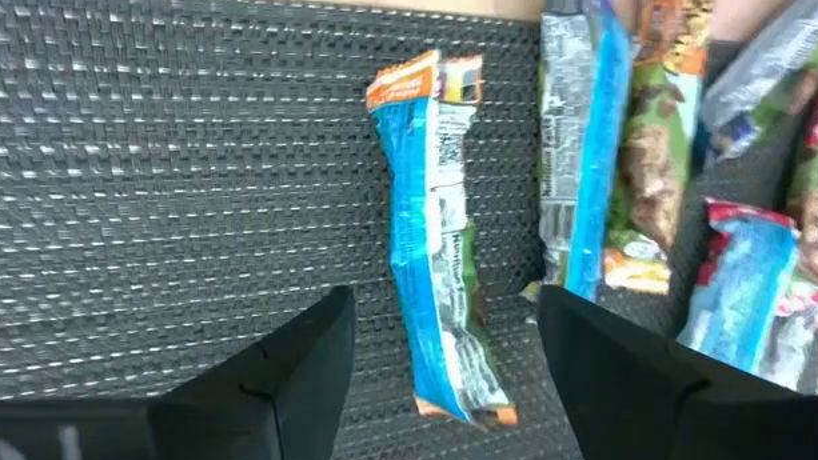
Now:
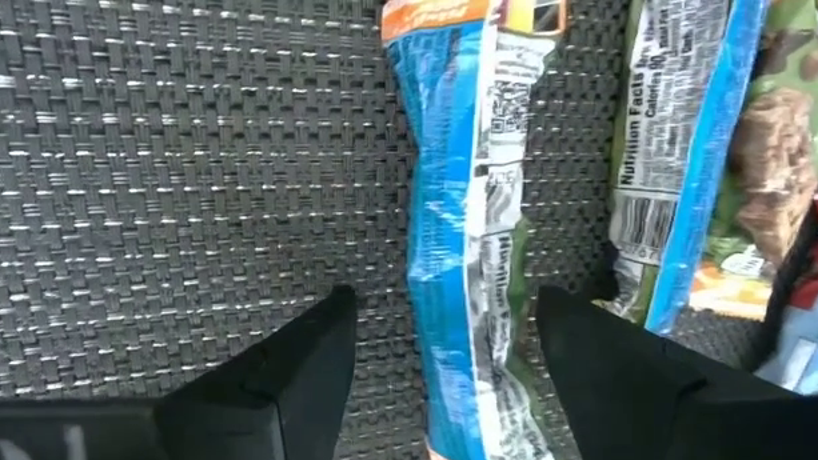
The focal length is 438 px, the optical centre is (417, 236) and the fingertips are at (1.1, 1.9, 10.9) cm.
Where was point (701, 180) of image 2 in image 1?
[591, 190]
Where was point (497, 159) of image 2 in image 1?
[444, 182]
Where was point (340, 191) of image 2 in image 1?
[344, 209]
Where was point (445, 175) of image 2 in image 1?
[410, 194]
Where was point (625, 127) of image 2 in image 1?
[542, 156]
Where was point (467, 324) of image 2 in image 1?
[433, 296]
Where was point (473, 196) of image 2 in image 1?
[430, 207]
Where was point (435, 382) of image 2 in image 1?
[416, 345]
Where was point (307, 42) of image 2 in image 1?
[318, 112]
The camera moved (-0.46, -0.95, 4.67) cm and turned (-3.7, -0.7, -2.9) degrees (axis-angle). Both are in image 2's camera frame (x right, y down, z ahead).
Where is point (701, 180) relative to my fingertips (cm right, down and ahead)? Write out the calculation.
Same point in image 1: (591, 190)
Lens distortion: small
With the camera's turn undone = (591, 190) rotated by (3.7, 0.7, 2.9) degrees = (602, 170)
Shift in x = 602 - 701 = -99 px
Pixels from centre = 602 - 417 = 185 px
Depth = (focal length * move right - pixels from centre * move ahead) / shift = (438 * (-0.46) - 185 * 4.67) / (-99) = (-201.48 - 863.95) / (-99) = -1065.43 / (-99) = 10.8 cm
Right of the camera = (x - centre x) * depth / focal length = (701 - 417) * 10.8 / 438 = 7.0 cm
Down from the camera = (y - centre y) * depth / focal length = (180 - 236) * 10.8 / 438 = -1.4 cm
From the fingertips = (right, down, depth) - fingertips = (7.0, -1.4, 10.8) - (1.1, 1.9, 10.9) = (5.9, -3.3, -0.1) cm
Is that point where the fingertips would close? no
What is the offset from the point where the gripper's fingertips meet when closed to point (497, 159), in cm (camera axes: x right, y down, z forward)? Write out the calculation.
Same point in image 1: (444, 182)
Lens distortion: small
With the camera's turn undone = (444, 182) rotated by (3.7, 0.7, 2.9) degrees = (453, 155)
Shift in x = 453 - 497 = -44 px
Pixels from centre = 453 - 417 = 36 px
Depth = (focal length * move right - pixels from centre * move ahead) / shift = (438 * (-0.46) - 36 * 4.67) / (-44) = (-201.48 - 168.12) / (-44) = -369.6 / (-44) = 8.4 cm
Right of the camera = (x - centre x) * depth / focal length = (497 - 417) * 8.4 / 438 = 1.5 cm
Down from the camera = (y - centre y) * depth / focal length = (159 - 236) * 8.4 / 438 = -1.5 cm
From the fingertips = (right, down, depth) - fingertips = (1.5, -1.5, 8.4) - (1.1, 1.9, 10.9) = (0.4, -3.4, -2.5) cm
Is that point where the fingertips would close? no
